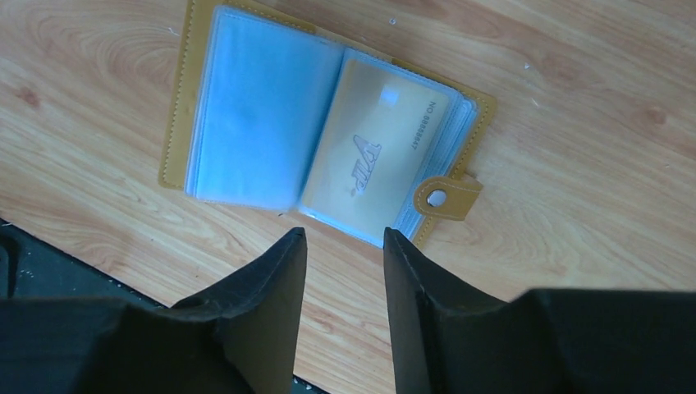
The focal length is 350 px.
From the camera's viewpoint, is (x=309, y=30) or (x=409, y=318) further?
(x=309, y=30)

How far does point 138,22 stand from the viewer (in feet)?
0.674

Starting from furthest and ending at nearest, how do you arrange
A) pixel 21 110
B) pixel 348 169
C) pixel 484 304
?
pixel 21 110 > pixel 348 169 > pixel 484 304

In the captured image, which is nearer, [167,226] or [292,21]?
[292,21]

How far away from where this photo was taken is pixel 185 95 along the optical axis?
0.571 feet

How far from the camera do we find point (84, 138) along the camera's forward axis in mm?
241

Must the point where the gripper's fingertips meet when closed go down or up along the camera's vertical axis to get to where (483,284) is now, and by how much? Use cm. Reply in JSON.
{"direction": "down", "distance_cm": 3.6}

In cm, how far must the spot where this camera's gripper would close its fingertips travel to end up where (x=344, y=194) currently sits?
5.2

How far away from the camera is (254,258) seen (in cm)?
24.2

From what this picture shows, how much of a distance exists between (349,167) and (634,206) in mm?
148

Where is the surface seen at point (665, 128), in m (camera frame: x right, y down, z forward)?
(0.151, -0.031, 0.165)

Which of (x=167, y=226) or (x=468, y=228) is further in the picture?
(x=167, y=226)

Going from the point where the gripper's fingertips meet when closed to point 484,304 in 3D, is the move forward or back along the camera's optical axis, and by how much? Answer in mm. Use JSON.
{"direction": "back", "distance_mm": 79}

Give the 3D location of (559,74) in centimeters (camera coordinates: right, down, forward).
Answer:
(10.3, -5.8, 16.7)

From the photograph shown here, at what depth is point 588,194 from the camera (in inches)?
7.15

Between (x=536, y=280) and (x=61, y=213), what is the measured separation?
1.109 ft

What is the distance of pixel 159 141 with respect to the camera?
22.9 cm

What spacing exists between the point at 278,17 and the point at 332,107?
5.7 centimetres

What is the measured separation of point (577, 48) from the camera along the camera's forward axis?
0.162 meters

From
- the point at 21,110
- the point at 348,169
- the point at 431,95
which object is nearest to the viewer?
the point at 431,95

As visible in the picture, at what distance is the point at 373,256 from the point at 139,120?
0.573 feet

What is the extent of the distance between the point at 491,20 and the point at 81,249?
0.325 meters

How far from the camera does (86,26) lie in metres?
0.214

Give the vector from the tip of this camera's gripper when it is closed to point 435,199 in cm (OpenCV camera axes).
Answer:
(4.9, -1.6, 1.8)

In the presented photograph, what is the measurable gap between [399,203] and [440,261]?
0.050 m

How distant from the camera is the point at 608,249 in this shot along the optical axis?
7.41 inches

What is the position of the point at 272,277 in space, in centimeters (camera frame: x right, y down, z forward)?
(-1.9, 2.1, 9.2)
